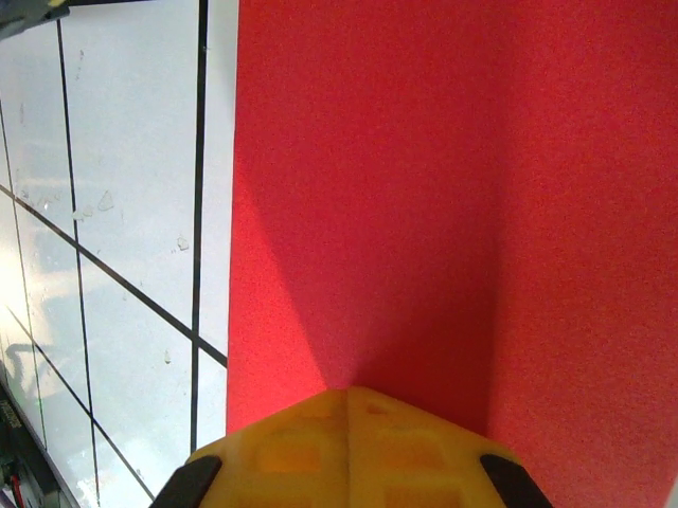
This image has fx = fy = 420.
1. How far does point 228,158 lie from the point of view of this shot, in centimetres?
10.8 centimetres, roughly.
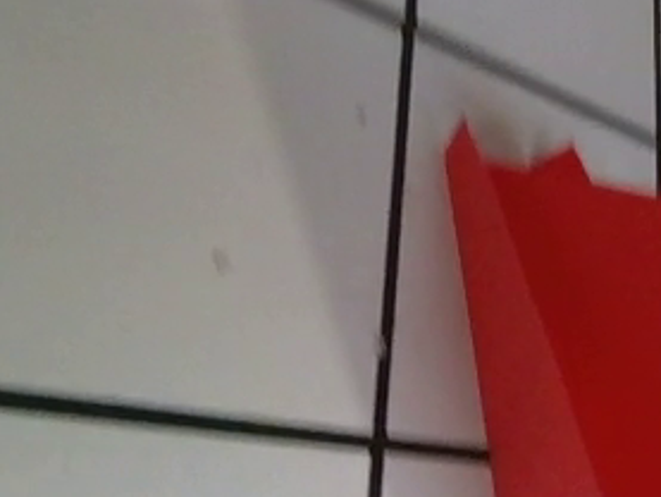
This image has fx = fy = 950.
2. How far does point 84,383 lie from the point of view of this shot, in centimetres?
17.1 centimetres, roughly.
